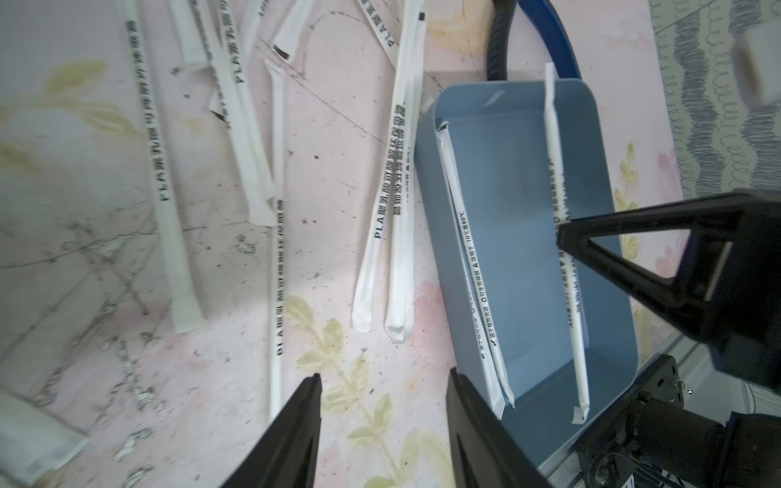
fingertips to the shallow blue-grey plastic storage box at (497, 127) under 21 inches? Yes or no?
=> Yes
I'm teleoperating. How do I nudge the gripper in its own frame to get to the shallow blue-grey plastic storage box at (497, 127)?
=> Right: 4.1 inches, up: 2.3 inches and forward: 8.1 inches
